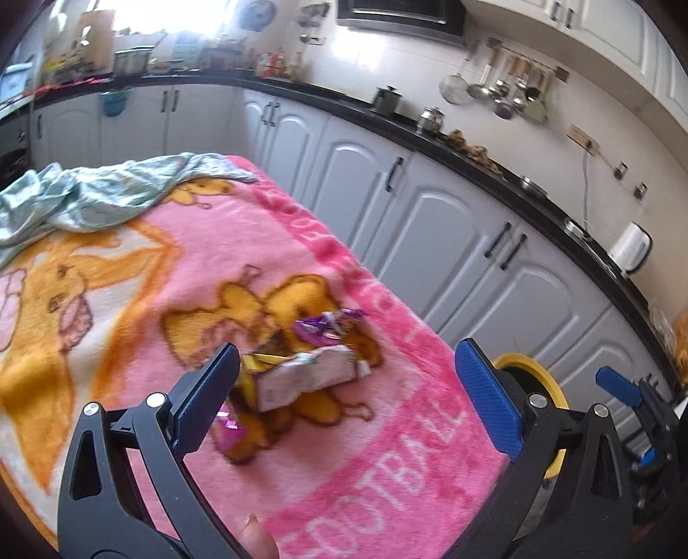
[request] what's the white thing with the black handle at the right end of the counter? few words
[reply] an electric kettle
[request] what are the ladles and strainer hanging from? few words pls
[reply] a rail on the wall
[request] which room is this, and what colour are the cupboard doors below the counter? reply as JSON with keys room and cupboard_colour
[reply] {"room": "kitchen", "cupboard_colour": "white"}
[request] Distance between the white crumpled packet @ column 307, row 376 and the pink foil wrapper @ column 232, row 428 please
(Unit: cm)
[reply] ~7.6 centimeters
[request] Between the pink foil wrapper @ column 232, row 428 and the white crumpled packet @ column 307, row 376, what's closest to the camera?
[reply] It looks like the pink foil wrapper is nearer.
